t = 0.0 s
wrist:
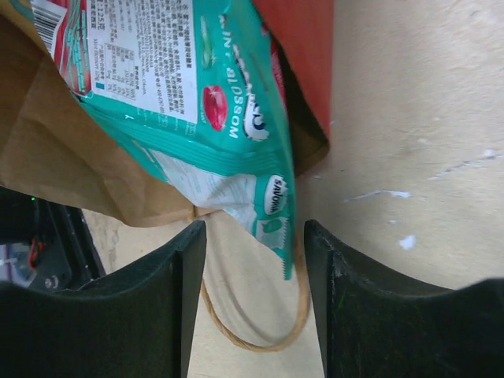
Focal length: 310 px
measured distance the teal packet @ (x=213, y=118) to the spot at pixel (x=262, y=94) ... 0.022m
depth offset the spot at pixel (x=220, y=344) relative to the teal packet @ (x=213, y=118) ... 0.088m
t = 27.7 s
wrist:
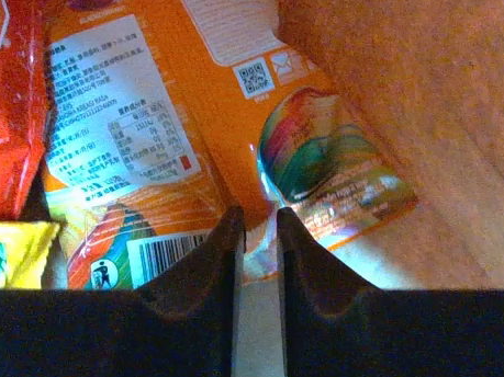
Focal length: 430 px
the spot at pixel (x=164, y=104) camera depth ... 0.154m
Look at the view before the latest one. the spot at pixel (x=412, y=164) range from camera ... 0.138m
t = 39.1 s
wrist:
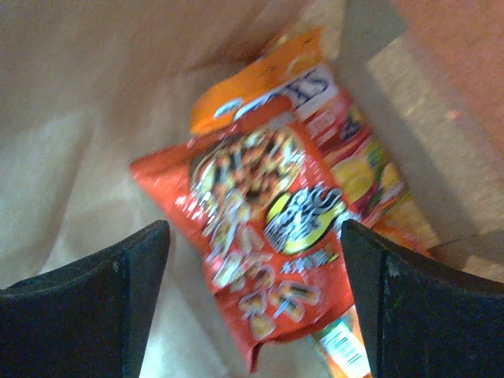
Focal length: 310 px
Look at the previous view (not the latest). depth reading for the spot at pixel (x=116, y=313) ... 0.034m
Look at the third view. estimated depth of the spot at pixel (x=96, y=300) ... 0.082m
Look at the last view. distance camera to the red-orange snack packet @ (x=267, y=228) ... 0.186m
